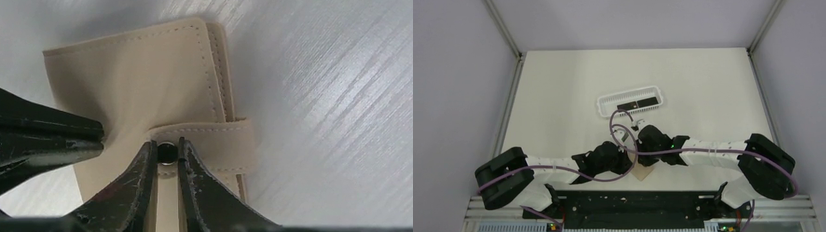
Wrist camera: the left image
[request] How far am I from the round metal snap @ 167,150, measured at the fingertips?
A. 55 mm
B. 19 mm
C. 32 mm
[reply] B. 19 mm
